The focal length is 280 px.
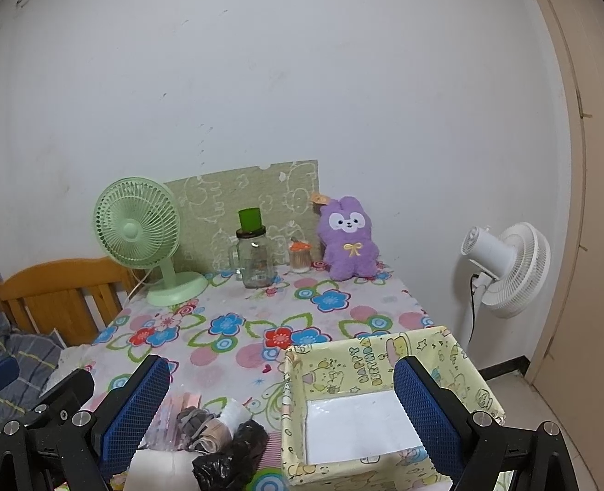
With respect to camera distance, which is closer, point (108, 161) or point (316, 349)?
point (316, 349)

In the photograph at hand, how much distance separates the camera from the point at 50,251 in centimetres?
72.5

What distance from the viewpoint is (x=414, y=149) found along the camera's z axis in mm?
732

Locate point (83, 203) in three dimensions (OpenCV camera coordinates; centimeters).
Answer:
(-68.3, -15.9, 69.9)

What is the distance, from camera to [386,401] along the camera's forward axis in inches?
11.93

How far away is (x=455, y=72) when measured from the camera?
657mm

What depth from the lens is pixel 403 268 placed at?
83.4 cm

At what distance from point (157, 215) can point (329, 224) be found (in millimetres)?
401

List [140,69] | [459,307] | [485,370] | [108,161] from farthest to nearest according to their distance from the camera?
[485,370]
[459,307]
[108,161]
[140,69]

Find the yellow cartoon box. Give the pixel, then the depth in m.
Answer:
(380, 424), 0.273 m

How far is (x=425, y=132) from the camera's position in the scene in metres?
0.717

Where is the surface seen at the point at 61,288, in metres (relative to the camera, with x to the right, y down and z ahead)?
(-0.866, 0.127, 0.741)

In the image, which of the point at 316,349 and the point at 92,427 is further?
the point at 316,349

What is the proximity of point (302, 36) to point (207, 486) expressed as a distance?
3.007 ft

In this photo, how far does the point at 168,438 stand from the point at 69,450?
0.294m

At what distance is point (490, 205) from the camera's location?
78.7 cm

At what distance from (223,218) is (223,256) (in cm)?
11.0

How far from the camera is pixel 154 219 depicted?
53.0 centimetres
